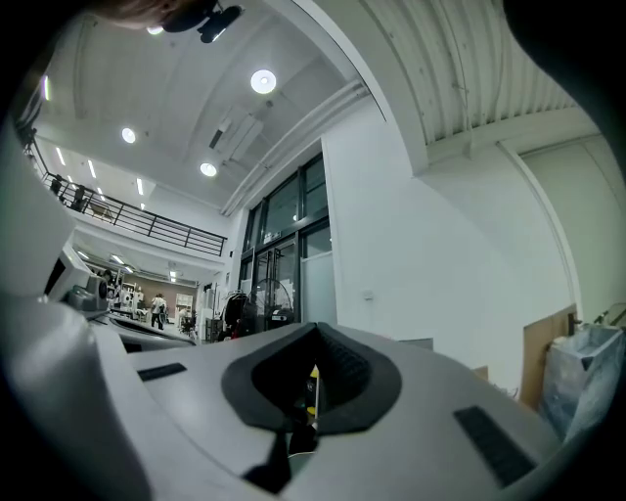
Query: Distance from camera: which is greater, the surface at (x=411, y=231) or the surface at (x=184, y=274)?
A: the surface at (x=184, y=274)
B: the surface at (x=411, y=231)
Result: A: the surface at (x=184, y=274)
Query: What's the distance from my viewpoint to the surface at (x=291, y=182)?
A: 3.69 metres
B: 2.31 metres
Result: A: 3.69 metres
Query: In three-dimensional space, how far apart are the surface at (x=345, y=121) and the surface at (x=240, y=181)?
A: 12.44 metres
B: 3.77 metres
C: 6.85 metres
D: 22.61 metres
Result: B: 3.77 metres
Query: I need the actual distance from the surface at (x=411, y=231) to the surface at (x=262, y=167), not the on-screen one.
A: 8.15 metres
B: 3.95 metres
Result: B: 3.95 metres
